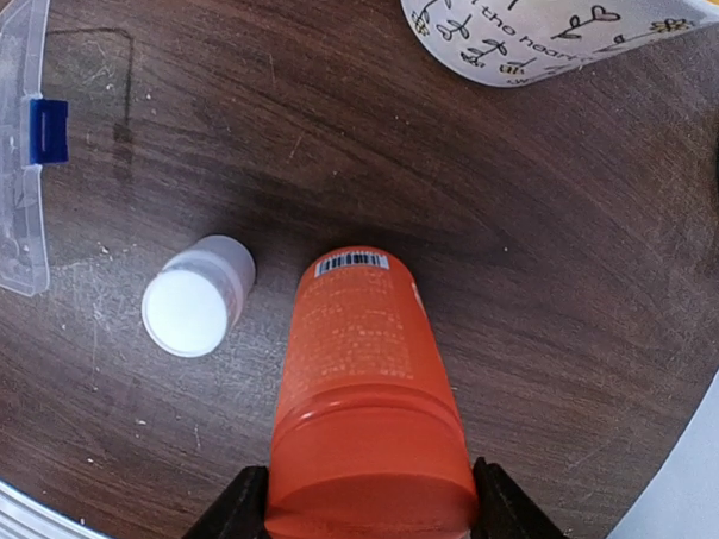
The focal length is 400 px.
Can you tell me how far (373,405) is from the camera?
8.8 cm

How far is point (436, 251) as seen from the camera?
18.1cm

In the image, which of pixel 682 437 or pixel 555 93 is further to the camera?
pixel 682 437

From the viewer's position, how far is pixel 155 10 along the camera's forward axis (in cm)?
14.1

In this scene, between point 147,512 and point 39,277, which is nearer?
point 39,277

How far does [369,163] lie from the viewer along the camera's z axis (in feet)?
0.56

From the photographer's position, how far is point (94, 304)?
16.7 centimetres

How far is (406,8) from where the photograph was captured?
0.14 m

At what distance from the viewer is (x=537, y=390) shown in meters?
0.21

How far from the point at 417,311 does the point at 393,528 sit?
0.248 ft

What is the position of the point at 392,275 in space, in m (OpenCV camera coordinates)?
(0.012, 0.002, 0.149)

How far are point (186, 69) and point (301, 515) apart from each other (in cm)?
17.0

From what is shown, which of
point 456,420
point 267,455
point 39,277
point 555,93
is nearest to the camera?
point 456,420

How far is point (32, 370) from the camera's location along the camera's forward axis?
169mm

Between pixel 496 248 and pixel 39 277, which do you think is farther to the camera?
pixel 496 248

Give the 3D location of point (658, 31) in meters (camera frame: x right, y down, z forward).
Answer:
(0.076, -0.061, 0.071)

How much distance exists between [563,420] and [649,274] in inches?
4.12

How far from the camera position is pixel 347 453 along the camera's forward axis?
0.250ft

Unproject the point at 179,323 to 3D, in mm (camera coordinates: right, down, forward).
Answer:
(-55, 16, 115)

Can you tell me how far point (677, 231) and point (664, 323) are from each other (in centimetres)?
6.1

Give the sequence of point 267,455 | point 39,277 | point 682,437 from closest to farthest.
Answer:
point 39,277 < point 267,455 < point 682,437

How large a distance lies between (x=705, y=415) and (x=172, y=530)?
0.42 metres

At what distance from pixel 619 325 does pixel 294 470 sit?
0.701 ft
